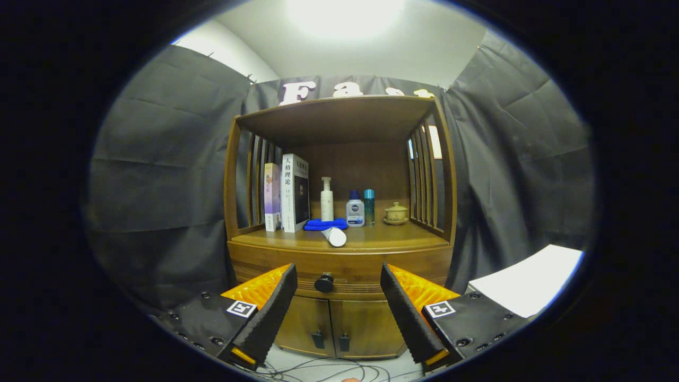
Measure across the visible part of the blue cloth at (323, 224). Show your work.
Real size ≈ 13.1 cm
Edges: (305, 225), (346, 223)
Size in the image = √((346 − 305)² + (225 − 223)²) = 41 px
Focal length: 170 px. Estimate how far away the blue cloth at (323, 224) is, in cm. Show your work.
Depth = focal length × real size / size in the image = 170 × 13.1 / 41 = 54.3 cm
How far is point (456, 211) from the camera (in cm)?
30.0
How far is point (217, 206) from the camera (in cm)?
79.5
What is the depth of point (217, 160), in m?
0.830
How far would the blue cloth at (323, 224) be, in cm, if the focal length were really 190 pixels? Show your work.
Depth = focal length × real size / size in the image = 190 × 13.1 / 41 = 60.7 cm
